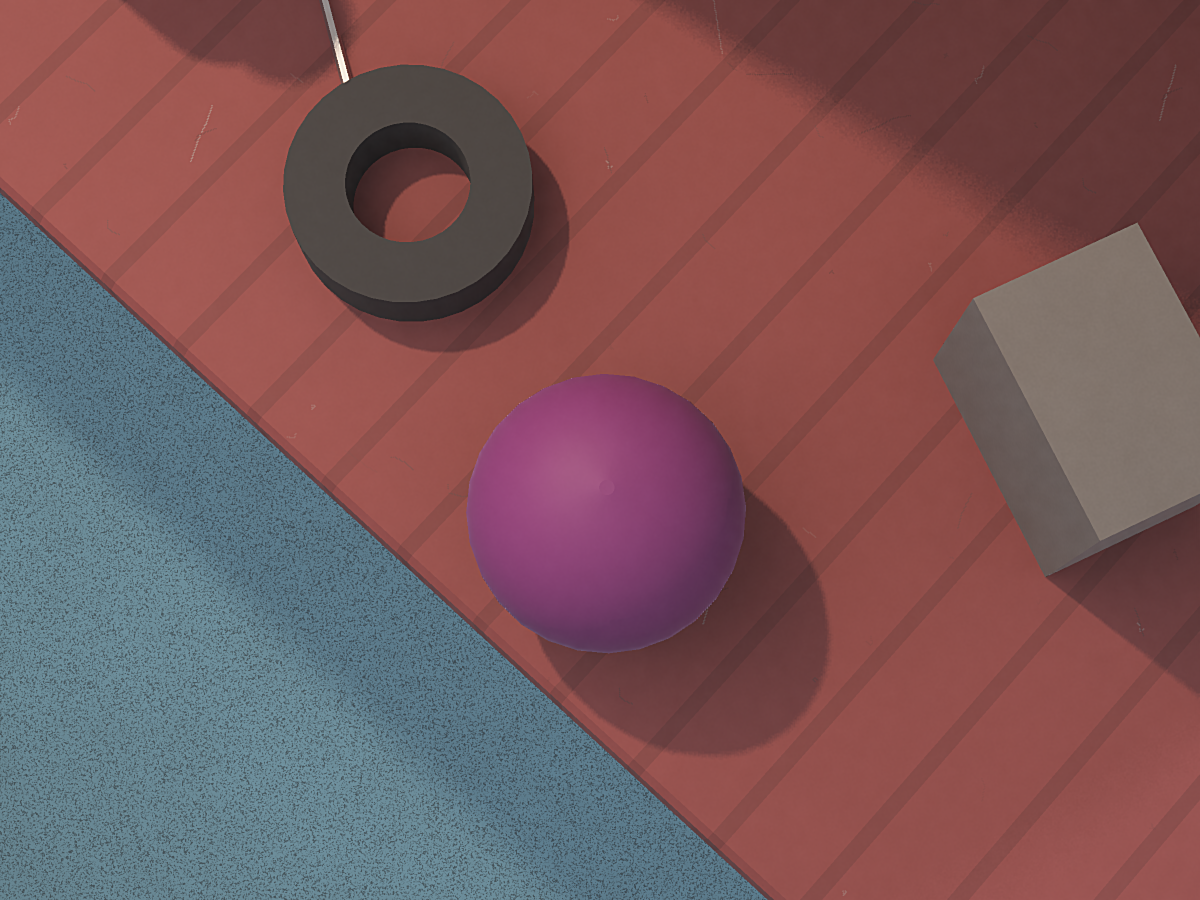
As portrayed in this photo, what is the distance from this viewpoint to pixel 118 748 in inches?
54.52

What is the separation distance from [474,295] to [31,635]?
3.102 feet

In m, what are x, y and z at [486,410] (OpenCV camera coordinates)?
(-0.029, -0.010, 0.539)

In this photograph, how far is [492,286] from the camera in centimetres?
54.0

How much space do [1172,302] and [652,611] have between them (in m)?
0.140

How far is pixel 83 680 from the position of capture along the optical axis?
139.4 cm

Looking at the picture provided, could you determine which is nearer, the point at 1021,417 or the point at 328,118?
the point at 1021,417

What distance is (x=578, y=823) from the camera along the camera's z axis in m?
1.376

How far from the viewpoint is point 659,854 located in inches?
54.01

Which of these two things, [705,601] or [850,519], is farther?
[850,519]

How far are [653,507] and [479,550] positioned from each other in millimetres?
46

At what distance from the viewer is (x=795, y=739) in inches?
20.56

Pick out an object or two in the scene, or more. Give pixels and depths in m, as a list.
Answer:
- ball (606, 513): 0.466 m

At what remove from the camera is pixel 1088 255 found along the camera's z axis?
0.486 metres

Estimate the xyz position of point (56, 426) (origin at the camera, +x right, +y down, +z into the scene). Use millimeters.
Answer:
(-372, -16, 1428)

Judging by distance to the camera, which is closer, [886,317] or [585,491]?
[585,491]

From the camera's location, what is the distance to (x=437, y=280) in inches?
20.71

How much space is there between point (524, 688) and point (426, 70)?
0.894m
